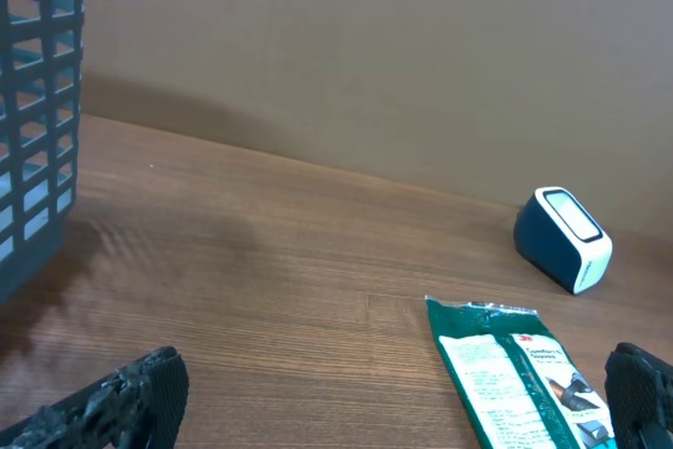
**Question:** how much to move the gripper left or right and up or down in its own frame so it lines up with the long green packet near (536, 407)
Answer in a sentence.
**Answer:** The alignment correction needed for the long green packet near (536, 407) in gripper coordinates is 106 mm right and 185 mm down.

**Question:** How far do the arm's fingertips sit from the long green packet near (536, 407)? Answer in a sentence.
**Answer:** The Euclidean distance from the gripper fingertips to the long green packet near (536, 407) is 256 mm.

